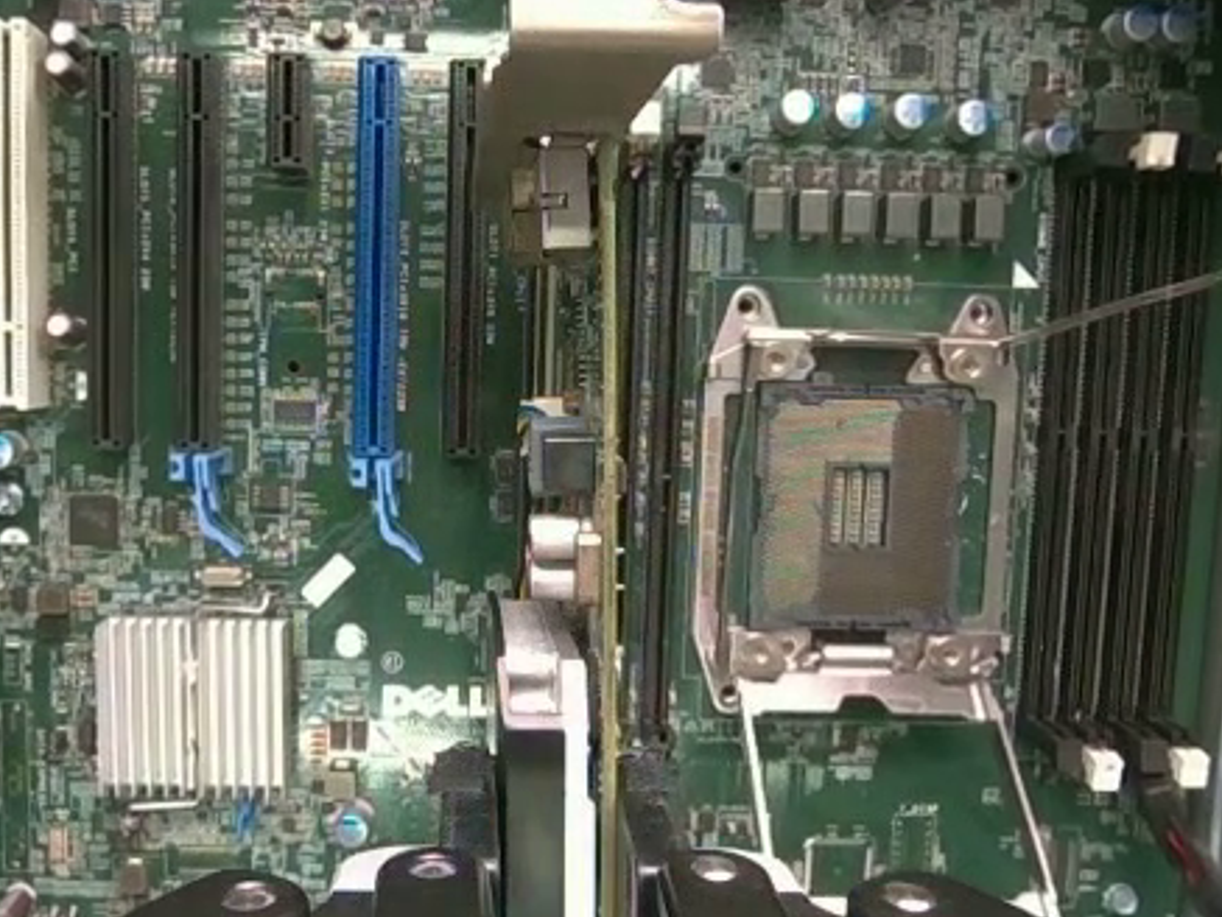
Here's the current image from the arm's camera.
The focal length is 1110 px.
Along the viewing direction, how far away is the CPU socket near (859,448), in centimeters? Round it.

about 26 cm

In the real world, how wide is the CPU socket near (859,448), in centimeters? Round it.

about 8 cm

